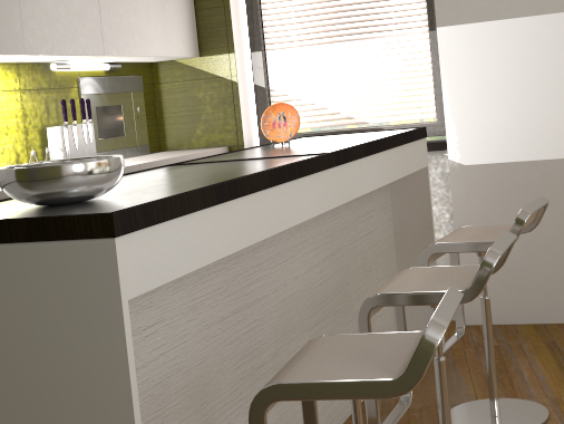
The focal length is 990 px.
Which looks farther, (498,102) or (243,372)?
(498,102)

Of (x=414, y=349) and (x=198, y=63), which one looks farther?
(x=198, y=63)

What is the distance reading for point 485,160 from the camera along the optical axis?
528 centimetres

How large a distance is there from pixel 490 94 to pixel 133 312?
10.3ft

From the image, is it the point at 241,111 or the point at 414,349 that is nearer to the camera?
the point at 414,349

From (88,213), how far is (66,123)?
2.81 meters

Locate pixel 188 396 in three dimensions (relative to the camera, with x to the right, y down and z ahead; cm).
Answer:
(-26, 52, 287)

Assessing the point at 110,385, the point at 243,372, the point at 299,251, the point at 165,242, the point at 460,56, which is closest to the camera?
the point at 110,385

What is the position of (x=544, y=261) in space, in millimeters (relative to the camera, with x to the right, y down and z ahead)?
(1406, 267, 5242)

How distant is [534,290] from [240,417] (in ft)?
8.50

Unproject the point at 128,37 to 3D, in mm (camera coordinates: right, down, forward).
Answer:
(-794, -907, 5154)

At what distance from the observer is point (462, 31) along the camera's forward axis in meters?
5.22

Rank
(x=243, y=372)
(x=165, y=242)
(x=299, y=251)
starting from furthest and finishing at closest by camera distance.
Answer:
(x=299, y=251) > (x=243, y=372) > (x=165, y=242)

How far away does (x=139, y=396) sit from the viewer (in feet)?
8.59

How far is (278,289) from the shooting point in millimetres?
3517

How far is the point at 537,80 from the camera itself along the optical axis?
511cm

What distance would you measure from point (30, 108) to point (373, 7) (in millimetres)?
2039

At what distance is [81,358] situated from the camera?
7.29ft

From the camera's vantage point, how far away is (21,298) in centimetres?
226

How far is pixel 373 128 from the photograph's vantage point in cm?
576

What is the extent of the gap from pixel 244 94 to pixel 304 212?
9.28ft

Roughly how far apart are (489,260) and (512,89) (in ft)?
8.44

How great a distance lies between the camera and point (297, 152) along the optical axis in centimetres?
380
